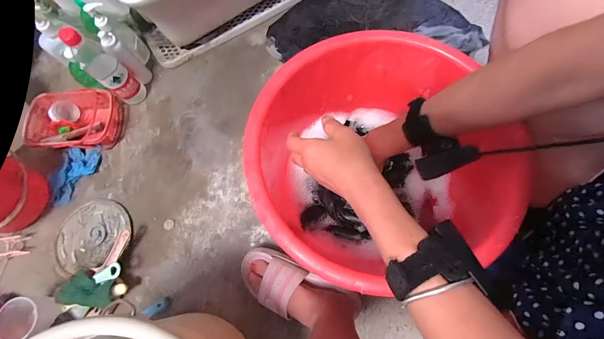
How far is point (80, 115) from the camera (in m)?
0.659
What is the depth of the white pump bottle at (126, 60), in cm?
67.7
